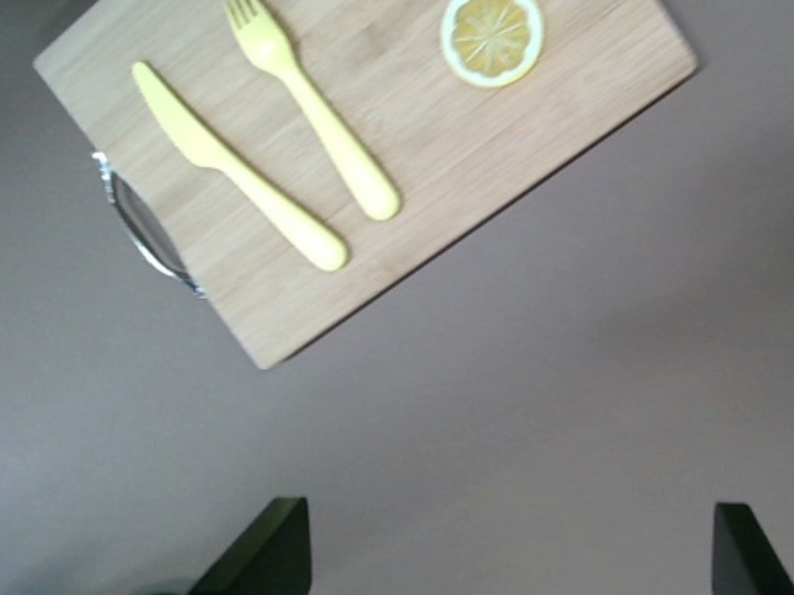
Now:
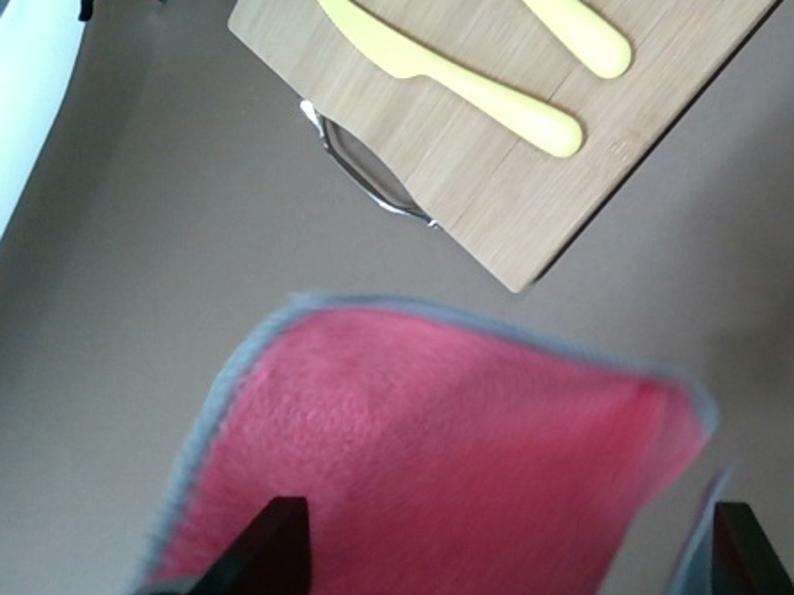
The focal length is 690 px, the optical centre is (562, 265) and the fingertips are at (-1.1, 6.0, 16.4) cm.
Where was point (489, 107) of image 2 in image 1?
[270, 212]
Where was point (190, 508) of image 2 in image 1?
out of view
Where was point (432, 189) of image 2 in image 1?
[206, 264]
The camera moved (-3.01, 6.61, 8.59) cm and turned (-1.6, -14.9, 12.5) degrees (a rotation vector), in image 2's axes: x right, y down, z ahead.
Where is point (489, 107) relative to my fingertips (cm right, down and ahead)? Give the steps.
In image 1: (270, 212)
Lens distortion: small
Corrected for the turn = (270, 212) rotated by (1.6, 14.9, -12.5) degrees = (457, 238)
Parallax in y = 238 − 107 = 131 px
Pixels from centre = 238 − 265 = -27 px
Depth = (focal length × move down − pixels from centre × move ahead) / parallax = (690 × 6.61 − (-27) × 8.59) / 131 = (4560.9 − (-231.93)) / 131 = 4792.83 / 131 = 36.6 cm
Right of the camera = (x − centre x) × depth / focal length = (489 − 562) × 36.6 / 690 = -3.9 cm
Down from the camera = (y − centre y) × depth / focal length = (107 − 265) × 36.6 / 690 = -8.4 cm
From the fingertips = (right, down, depth) − fingertips = (-3.9, -8.4, 36.6) − (-1.1, 6.0, 16.4) = (-2.8, -14.4, 20.2) cm
Would the fingertips close on that exact spot? no
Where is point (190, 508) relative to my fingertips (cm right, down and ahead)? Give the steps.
In image 1: out of view, so can't triangulate
Depth ≈ 16.4 cm
Right of the camera = (x − centre x) × depth / focal length = (190 − 562) × 16.4 / 690 = -8.8 cm
Down from the camera = (y − centre y) × depth / focal length = (508 − 265) × 16.4 / 690 = 5.8 cm
From the fingertips = (right, down, depth) − fingertips = (-8.8, 5.8, 16.4) − (-1.1, 6.0, 16.4) = (-7.7, -0.2, 0.0) cm
Would the fingertips close on that exact spot? no
